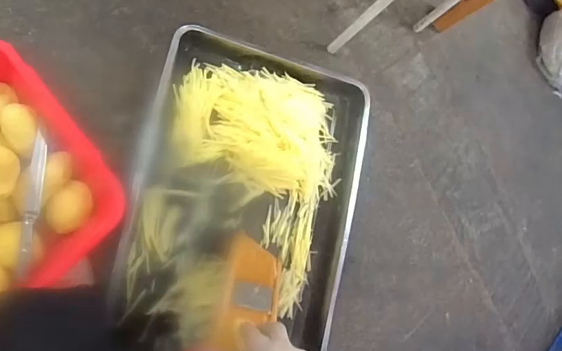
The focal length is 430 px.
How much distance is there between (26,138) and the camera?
492 mm

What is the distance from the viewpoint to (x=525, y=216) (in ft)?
3.290

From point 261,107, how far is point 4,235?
45.2cm

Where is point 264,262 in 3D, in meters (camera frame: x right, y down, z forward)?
(-0.024, 0.138, 0.666)

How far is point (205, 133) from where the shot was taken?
673 mm

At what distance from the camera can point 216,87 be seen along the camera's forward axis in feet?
2.231

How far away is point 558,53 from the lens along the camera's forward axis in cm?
103.3

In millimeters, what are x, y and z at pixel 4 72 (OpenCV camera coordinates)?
(-391, -133, 495)

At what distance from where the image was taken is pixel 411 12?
0.894 metres

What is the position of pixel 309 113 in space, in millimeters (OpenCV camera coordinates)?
(49, -107, 735)

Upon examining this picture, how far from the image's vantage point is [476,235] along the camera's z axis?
0.927 meters

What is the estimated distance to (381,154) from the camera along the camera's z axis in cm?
83.9

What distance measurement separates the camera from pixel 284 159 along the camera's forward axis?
712 mm
